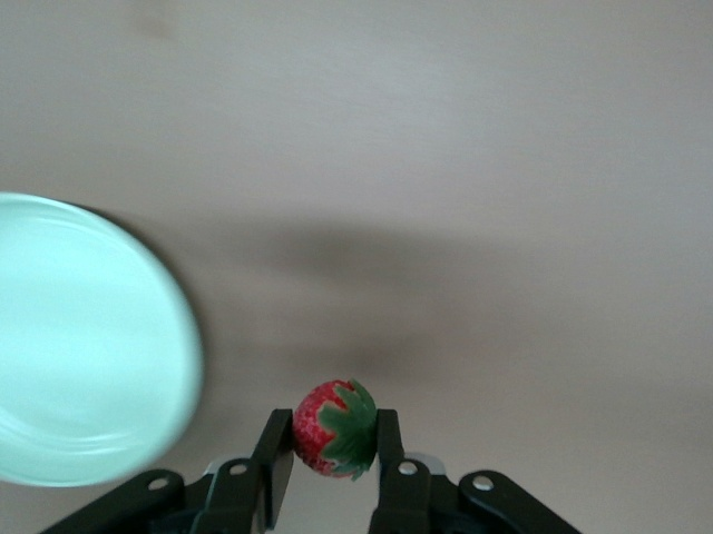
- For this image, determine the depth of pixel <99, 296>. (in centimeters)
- approximately 28.5 cm
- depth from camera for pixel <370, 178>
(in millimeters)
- approximately 270 mm
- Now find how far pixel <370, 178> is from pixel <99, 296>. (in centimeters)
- approximately 19.5 cm
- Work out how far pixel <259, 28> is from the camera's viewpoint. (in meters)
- approximately 0.251 m
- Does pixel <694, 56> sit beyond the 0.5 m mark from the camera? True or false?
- false
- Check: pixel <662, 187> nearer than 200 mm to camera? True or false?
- false
